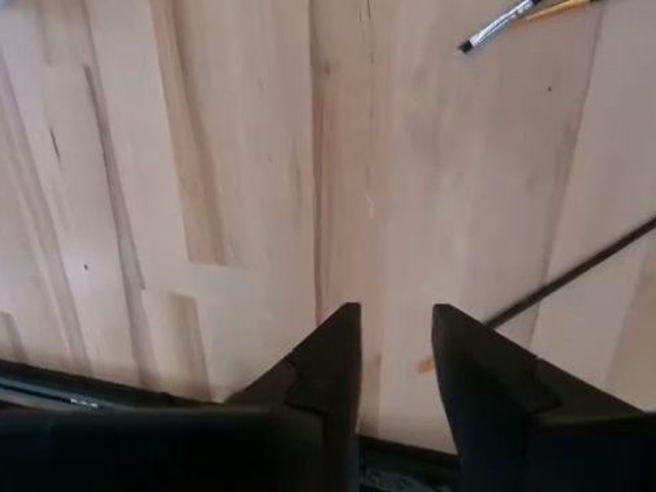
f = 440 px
point [129, 89] vs the dark brush at [580, 268] nearer	dark brush at [580, 268]
point [89, 375] depth (from camera) (cm)	39
estimated depth of point [593, 302] (cm)	24
deeper of point [470, 159] and point [45, 148]	point [45, 148]
point [320, 51] distance from viewpoint (cm)	23
point [362, 186] distance from viewpoint (cm)	25
